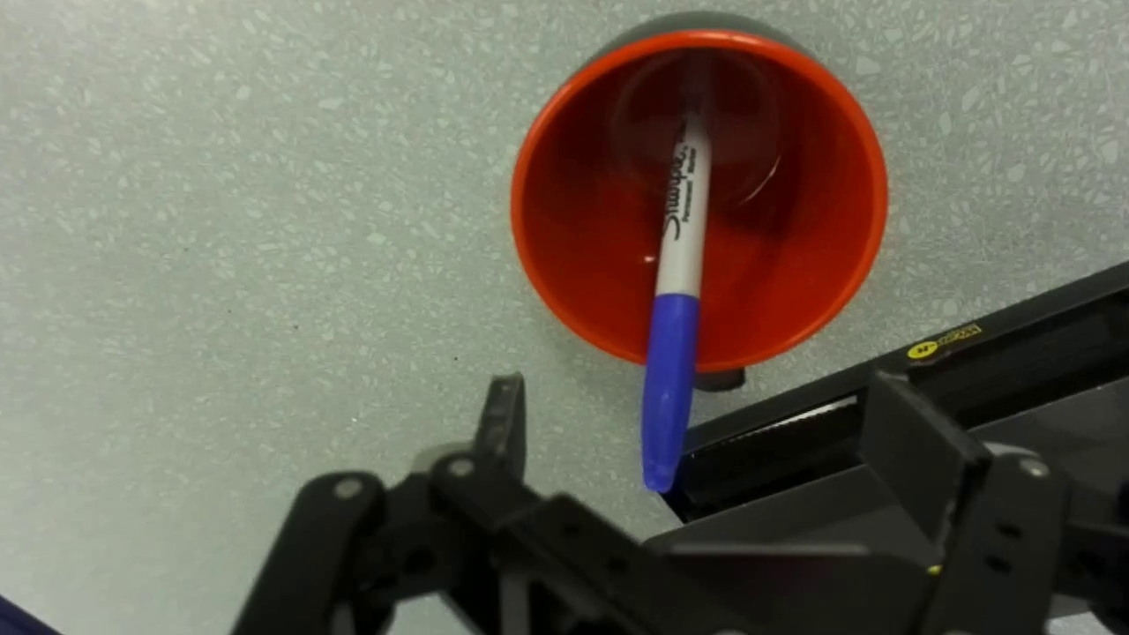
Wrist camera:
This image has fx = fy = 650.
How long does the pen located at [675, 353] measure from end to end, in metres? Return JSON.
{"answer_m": 0.106}
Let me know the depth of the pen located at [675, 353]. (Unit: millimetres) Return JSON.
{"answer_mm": 168}
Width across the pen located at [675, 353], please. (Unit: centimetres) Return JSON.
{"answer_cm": 1.2}
